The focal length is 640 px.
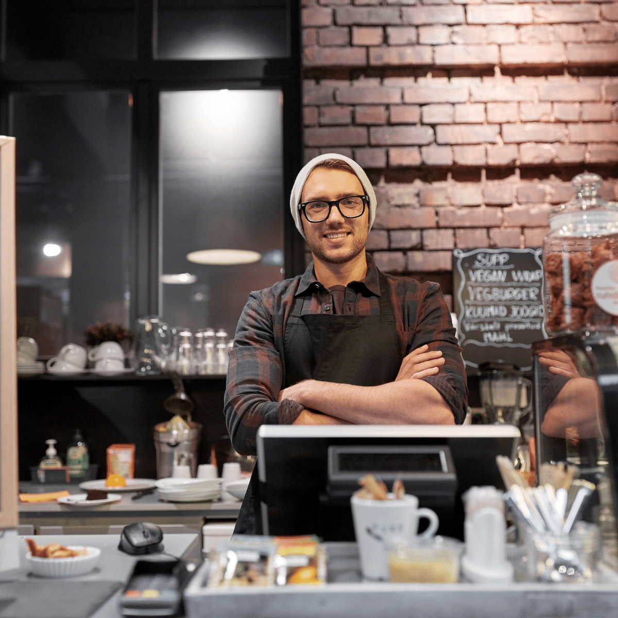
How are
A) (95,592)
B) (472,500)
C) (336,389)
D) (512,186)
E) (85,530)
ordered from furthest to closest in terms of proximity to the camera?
(512,186) → (85,530) → (336,389) → (95,592) → (472,500)

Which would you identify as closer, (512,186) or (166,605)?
(166,605)

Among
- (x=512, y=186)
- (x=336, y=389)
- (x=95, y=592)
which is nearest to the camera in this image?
(x=95, y=592)

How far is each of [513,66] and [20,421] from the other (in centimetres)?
287

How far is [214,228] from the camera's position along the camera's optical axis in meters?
3.34

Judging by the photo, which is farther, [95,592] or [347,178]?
[347,178]

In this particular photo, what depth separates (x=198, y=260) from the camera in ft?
10.9

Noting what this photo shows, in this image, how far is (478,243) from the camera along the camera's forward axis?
290 cm

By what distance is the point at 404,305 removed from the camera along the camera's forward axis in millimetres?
1698

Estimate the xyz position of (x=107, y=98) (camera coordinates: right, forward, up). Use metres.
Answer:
(-1.09, 3.42, 1.13)

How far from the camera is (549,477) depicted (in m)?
0.96

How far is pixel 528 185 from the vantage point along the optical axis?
9.64ft

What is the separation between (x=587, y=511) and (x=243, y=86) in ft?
9.65

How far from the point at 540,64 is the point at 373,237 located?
113 centimetres

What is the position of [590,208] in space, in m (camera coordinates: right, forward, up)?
(0.53, 1.19, 0.19)

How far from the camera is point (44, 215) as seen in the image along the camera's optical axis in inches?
132

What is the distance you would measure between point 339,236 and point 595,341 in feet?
2.74

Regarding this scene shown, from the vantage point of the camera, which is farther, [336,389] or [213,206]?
[213,206]

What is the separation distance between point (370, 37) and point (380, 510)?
2667 mm

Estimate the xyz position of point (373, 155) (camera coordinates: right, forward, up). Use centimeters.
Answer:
(30, 294, 71)

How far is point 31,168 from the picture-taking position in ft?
11.1

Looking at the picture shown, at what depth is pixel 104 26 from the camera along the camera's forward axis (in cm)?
344

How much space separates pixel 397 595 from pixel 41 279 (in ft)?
9.87
